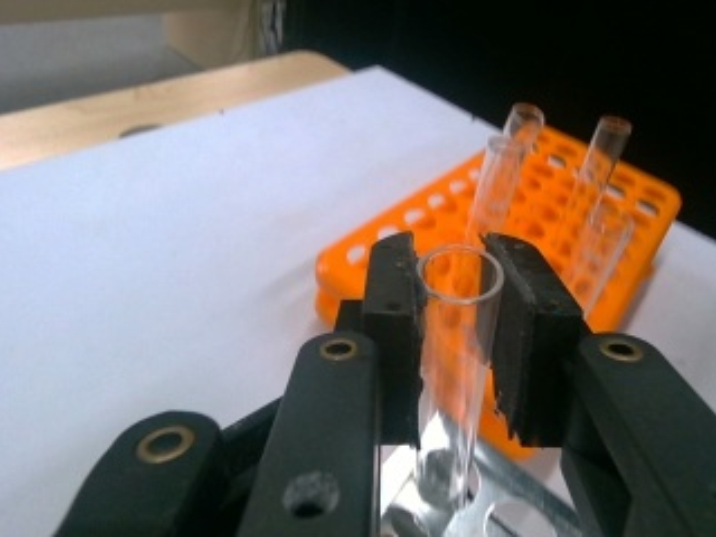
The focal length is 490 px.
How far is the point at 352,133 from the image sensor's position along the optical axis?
1.332 feet

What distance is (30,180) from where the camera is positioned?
308mm

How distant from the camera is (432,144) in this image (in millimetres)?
413

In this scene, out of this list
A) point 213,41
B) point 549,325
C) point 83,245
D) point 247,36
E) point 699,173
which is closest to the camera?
point 549,325

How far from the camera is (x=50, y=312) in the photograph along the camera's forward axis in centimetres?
24.1

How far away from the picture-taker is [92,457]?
19.5cm

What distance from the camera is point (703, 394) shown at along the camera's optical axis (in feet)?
0.829

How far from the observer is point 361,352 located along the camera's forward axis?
2.90 inches

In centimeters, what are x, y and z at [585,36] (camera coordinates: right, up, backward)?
(43.2, 44.0, -88.3)

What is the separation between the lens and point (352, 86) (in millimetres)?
473

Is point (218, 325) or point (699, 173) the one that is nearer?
point (218, 325)

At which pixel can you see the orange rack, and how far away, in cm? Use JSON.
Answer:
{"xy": [551, 211], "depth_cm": 27.4}

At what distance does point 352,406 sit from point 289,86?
0.482 m

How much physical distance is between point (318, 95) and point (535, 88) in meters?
0.716

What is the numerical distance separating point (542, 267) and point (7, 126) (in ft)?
1.394

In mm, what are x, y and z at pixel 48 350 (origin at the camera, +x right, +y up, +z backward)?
(-136, -36, -226)

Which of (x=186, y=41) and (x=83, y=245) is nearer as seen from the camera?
(x=83, y=245)

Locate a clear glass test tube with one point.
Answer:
(453, 370)
